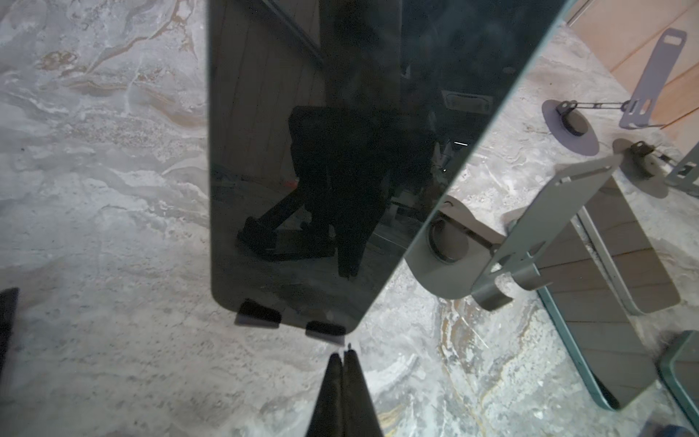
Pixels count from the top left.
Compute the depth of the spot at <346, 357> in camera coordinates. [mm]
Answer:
89 mm
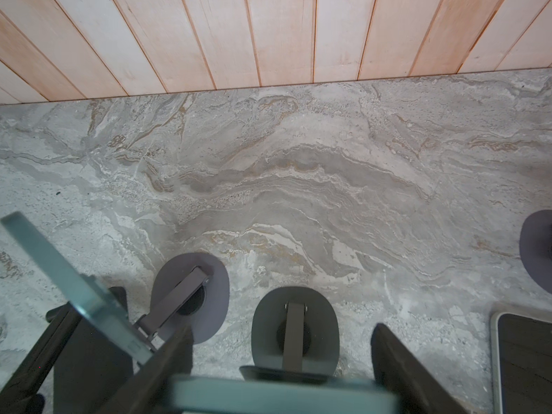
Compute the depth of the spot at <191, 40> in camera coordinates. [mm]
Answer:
295 mm
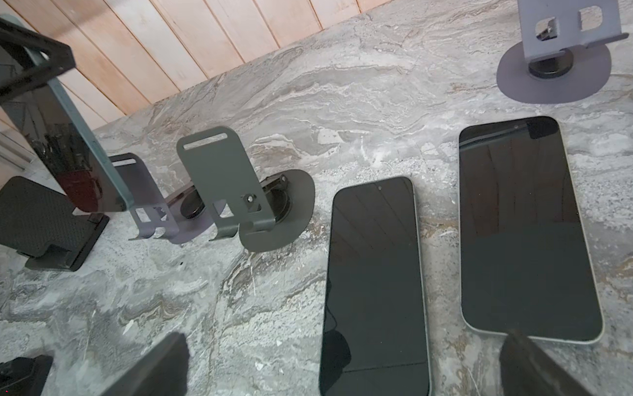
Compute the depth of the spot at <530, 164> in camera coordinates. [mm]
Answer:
218 mm
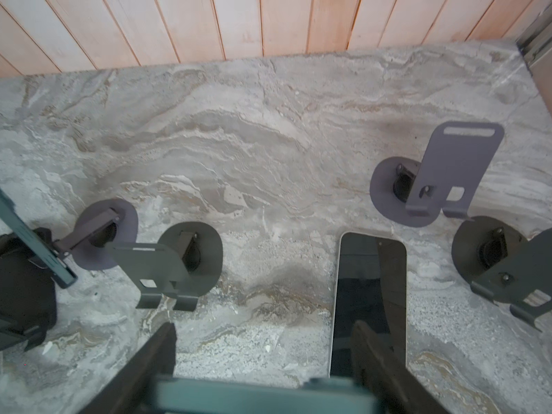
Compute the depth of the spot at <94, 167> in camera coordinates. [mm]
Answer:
302 mm
